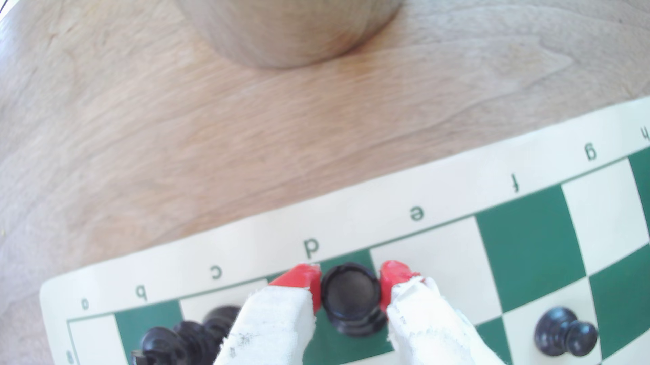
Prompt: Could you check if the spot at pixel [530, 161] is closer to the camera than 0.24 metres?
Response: Yes

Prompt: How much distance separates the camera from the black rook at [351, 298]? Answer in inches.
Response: 4.7

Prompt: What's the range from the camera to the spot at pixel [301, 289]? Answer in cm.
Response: 10.3

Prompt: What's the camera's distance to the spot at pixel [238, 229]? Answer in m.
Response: 0.148

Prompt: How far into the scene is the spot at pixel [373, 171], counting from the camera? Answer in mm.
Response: 146

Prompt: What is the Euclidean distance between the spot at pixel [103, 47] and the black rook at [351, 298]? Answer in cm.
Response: 18.7

